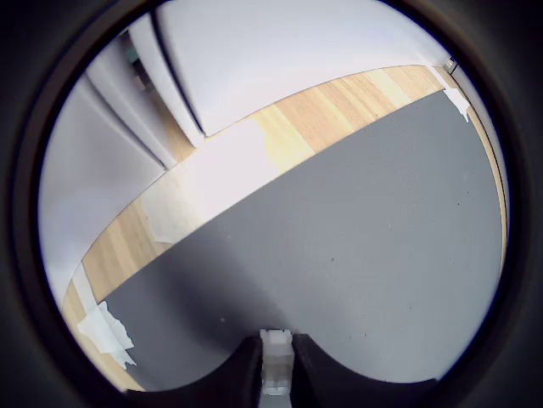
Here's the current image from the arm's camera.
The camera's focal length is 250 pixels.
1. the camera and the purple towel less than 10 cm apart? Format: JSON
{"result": null}
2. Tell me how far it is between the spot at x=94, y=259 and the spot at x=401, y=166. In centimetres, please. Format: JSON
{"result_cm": 17.0}
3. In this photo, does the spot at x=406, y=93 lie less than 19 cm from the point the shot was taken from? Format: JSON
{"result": true}
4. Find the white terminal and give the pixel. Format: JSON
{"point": [277, 365]}
